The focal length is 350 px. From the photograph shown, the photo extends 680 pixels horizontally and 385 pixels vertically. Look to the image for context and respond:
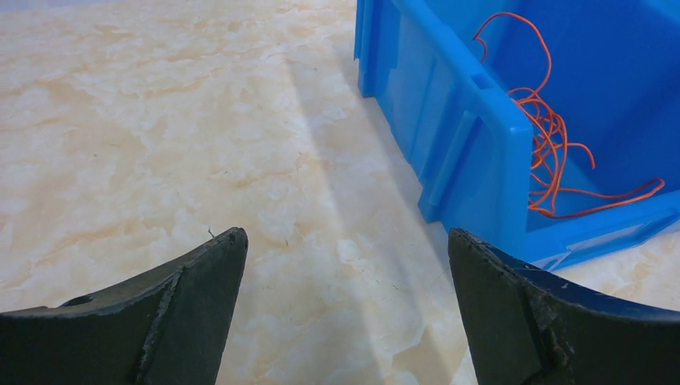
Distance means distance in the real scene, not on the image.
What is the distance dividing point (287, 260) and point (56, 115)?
243 millimetres

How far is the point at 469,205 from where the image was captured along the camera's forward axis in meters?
0.18

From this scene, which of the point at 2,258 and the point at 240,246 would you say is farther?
the point at 2,258

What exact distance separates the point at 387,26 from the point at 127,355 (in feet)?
0.78

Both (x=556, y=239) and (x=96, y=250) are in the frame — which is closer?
(x=556, y=239)

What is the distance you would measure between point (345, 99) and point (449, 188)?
0.15 meters

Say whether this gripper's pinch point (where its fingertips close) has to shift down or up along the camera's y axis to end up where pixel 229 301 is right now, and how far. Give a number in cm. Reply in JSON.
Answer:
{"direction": "down", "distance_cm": 2.1}

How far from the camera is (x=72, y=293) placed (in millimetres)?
202

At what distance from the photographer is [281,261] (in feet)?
0.72

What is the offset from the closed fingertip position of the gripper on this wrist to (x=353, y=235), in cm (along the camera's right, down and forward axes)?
(0.5, 0.9, 8.2)

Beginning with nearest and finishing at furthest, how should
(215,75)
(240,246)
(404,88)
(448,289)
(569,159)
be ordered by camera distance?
(240,246) → (448,289) → (404,88) → (569,159) → (215,75)

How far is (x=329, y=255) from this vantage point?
0.728ft

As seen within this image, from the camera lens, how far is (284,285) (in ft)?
0.69

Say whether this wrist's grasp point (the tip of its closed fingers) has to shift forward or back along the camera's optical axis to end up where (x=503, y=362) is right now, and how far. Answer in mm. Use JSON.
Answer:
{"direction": "back", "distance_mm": 54}

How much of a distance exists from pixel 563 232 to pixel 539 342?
0.382ft

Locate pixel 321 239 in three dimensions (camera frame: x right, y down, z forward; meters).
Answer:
(-0.016, 0.031, 0.229)

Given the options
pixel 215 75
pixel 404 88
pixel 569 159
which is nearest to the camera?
pixel 404 88

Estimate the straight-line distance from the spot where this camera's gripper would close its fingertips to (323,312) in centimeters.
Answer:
7.3

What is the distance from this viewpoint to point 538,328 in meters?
0.08

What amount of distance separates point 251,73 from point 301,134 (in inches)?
3.80

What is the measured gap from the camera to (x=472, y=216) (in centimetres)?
18.3

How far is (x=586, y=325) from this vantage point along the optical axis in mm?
62

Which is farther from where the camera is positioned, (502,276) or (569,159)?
(569,159)

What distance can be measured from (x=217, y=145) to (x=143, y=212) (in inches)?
2.91

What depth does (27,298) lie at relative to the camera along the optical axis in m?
0.20

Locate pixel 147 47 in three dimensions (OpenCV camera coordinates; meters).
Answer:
(-0.203, -0.148, 0.350)

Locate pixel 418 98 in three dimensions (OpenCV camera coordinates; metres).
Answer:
(0.046, -0.060, 0.221)
